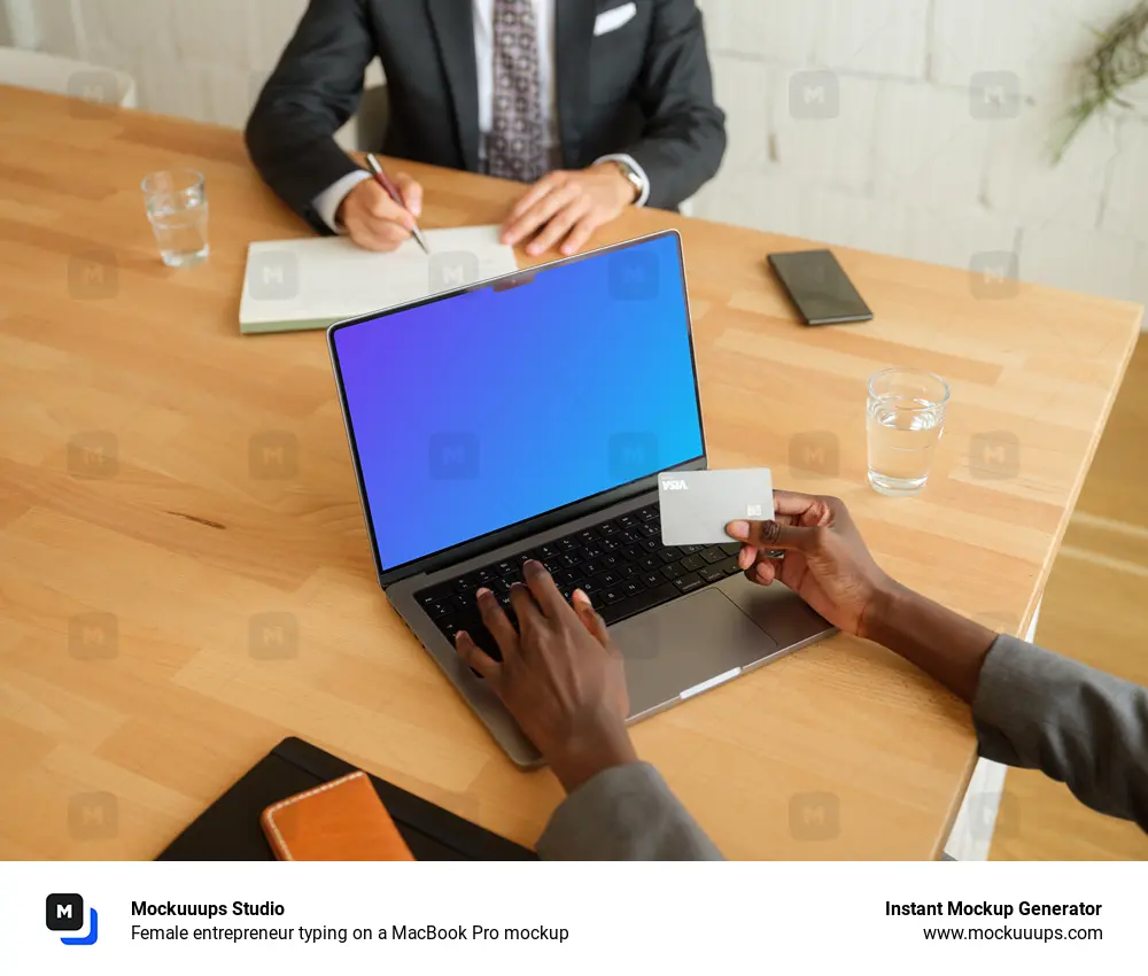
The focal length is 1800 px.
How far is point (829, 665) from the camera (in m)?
1.371
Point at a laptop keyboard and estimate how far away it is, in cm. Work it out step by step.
Position in the image: (591, 570)
Endpoints: (421, 604), (738, 547)
Span in the image = √((738 - 421)² + (604 - 547)²) = 322 px
True span ≈ 25.7 cm
Distance = focal length × true span / span in the image = 1800 × 25.7 / 322 = 143.7 cm
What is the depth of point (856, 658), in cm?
137.7
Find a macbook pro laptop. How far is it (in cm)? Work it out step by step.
Position in the image: (552, 471)
Endpoints: (433, 296), (704, 687)
Span in the image = √((704 - 433)² + (687 - 296)²) = 476 px
True span ≈ 37.8 cm
Distance = focal length × true span / span in the image = 1800 × 37.8 / 476 = 142.9 cm
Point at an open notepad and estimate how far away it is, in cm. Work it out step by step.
Position in the image: (358, 277)
Endpoints: (243, 295), (512, 252)
Span in the image = √((512 - 243)² + (295 - 252)²) = 272 px
True span ≈ 28.0 cm
Distance = focal length × true span / span in the image = 1800 × 28.0 / 272 = 185.3 cm
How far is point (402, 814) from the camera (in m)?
1.259
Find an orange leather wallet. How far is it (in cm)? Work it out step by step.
Position in the image: (334, 825)
Endpoints: (260, 821), (397, 828)
Span in the image = √((397 - 260)² + (828 - 821)²) = 137 px
True span ≈ 9.5 cm
Distance = focal length × true span / span in the image = 1800 × 9.5 / 137 = 124.8 cm
